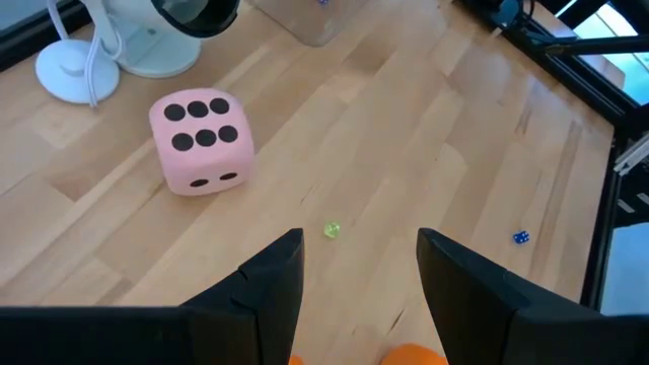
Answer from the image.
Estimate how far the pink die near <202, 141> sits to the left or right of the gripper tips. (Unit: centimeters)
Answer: 13.0 left
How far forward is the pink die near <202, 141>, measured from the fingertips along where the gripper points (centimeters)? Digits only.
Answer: 20.9
